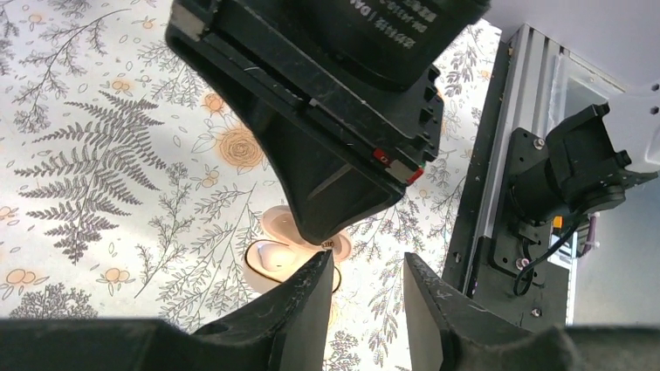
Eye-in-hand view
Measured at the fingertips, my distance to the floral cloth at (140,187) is 26.5 centimetres.
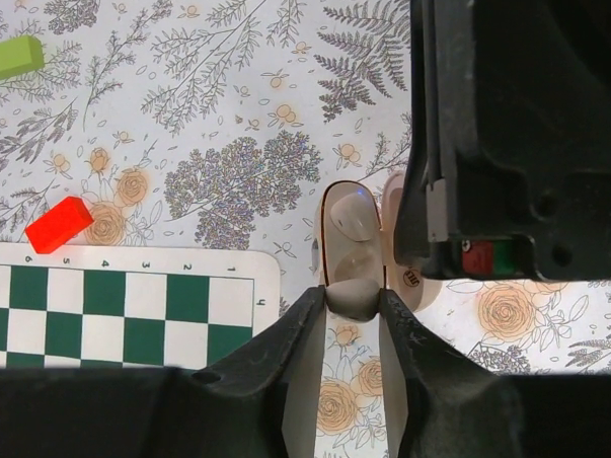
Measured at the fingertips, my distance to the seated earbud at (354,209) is 3.2 centimetres.
